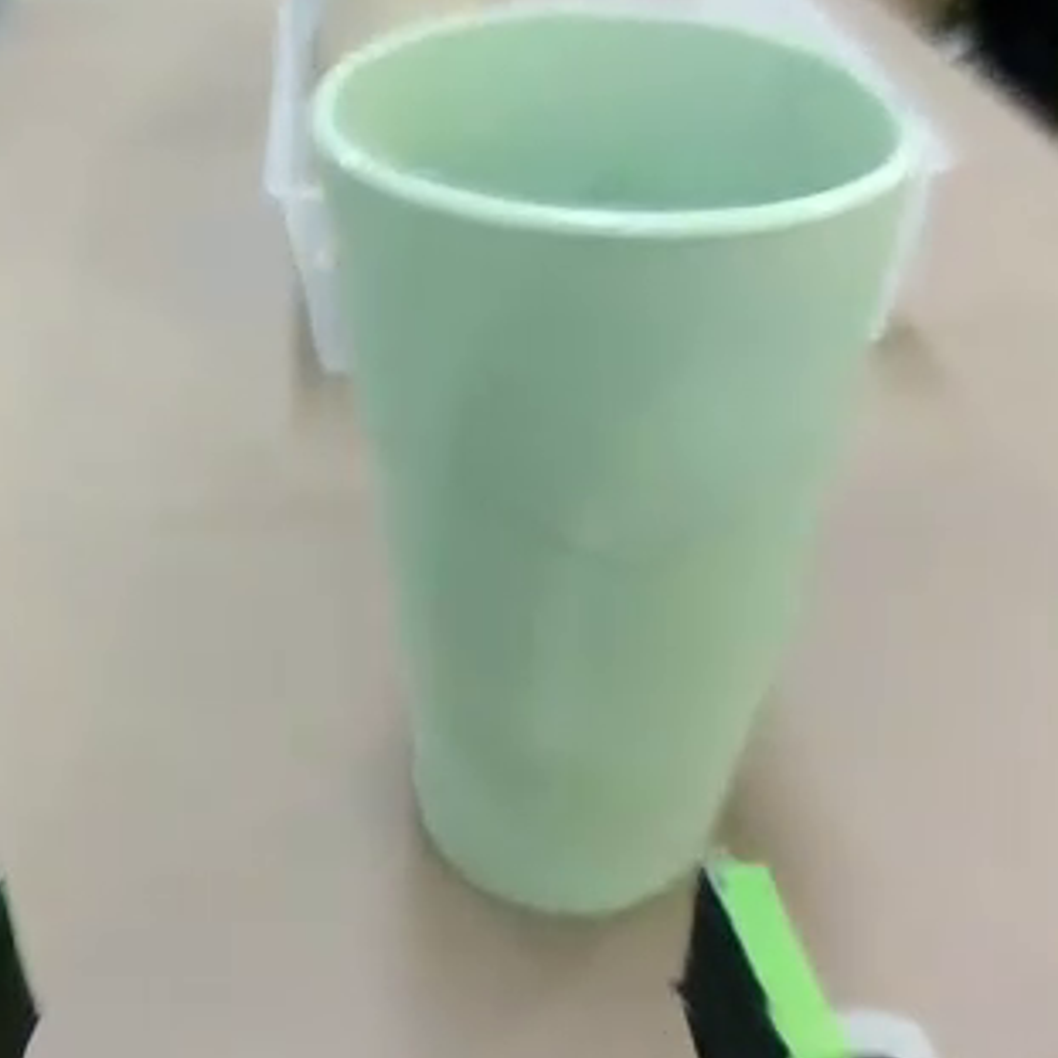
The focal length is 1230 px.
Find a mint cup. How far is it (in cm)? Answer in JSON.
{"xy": [617, 222], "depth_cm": 13.2}
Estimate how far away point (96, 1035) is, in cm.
23.0
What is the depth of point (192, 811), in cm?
27.3
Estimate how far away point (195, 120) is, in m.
0.59
